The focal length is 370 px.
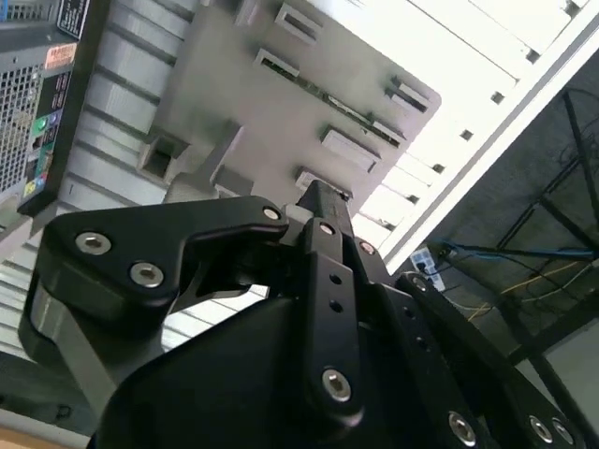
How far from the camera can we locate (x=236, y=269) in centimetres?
10.7

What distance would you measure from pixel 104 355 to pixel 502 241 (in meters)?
1.439

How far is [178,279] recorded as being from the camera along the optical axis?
75mm

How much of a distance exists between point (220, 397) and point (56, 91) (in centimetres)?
33.7

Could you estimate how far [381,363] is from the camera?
0.272 ft

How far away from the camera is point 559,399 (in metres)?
1.097

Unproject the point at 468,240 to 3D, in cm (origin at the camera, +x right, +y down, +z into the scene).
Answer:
(63.4, 6.8, 137.2)

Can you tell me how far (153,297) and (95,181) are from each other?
36.9 cm

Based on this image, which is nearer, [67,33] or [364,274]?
[364,274]

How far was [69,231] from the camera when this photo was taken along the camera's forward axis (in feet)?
0.235

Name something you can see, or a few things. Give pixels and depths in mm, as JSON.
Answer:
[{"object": "tray", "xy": [235, 104], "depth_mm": 333}, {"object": "ram", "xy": [328, 98], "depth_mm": 326}]

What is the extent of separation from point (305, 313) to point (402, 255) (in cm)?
36.0

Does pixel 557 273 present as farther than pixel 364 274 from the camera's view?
Yes

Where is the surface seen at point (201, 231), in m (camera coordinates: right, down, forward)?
(-0.024, 0.002, 0.091)

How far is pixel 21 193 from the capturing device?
330 millimetres

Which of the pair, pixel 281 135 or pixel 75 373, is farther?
pixel 281 135

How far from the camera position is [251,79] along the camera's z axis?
322 millimetres

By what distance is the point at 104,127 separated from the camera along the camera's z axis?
35.4 centimetres
